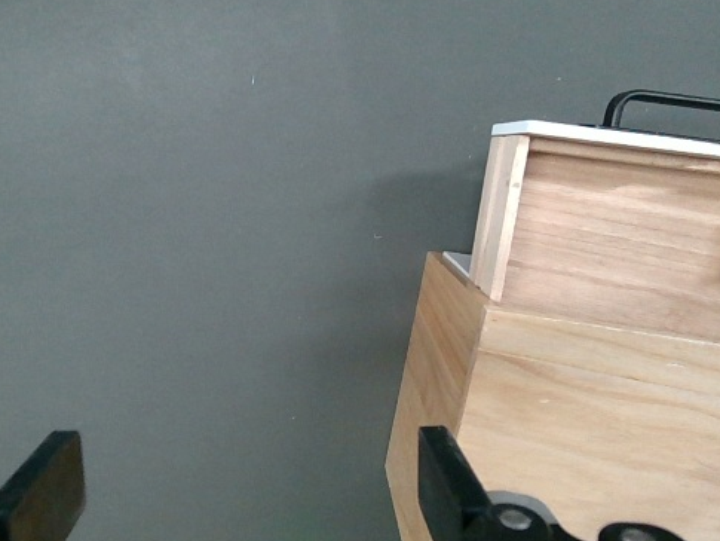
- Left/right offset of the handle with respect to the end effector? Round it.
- 0.27 m to the right
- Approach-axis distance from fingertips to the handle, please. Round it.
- 0.27 m
